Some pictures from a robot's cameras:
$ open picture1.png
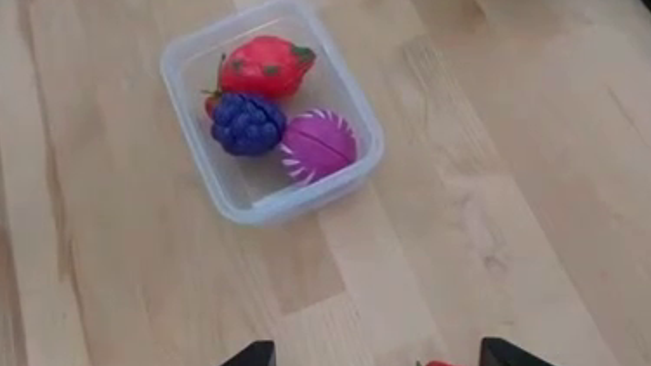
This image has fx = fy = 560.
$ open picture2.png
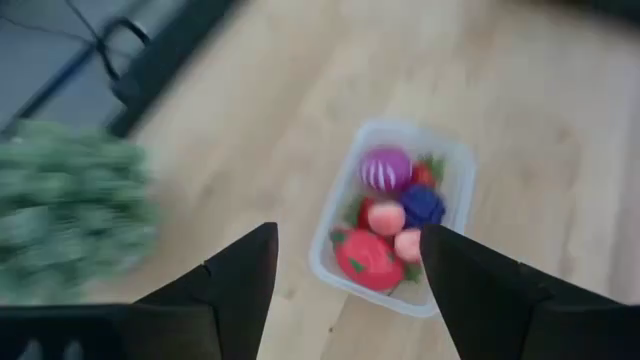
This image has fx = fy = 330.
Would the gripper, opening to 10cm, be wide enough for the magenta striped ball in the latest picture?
yep
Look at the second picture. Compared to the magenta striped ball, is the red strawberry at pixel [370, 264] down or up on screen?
down
